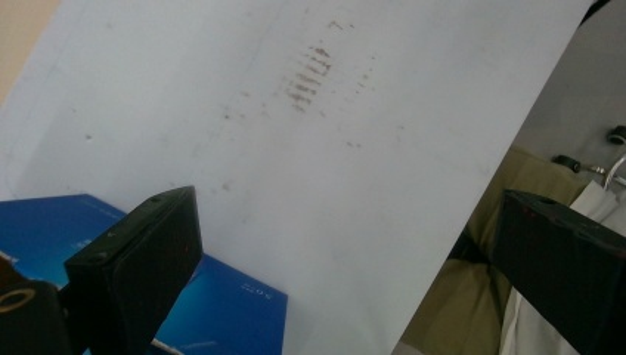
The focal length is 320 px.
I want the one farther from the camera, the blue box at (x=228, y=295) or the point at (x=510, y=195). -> the blue box at (x=228, y=295)
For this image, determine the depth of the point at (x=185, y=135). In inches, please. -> 13.5 inches
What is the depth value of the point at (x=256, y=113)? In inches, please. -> 13.6 inches
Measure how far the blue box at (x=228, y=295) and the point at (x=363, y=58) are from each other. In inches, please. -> 10.9 inches
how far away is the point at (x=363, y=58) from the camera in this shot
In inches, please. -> 13.8 inches
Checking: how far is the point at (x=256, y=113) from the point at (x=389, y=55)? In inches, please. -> 6.2 inches
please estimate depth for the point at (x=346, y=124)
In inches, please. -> 13.8 inches
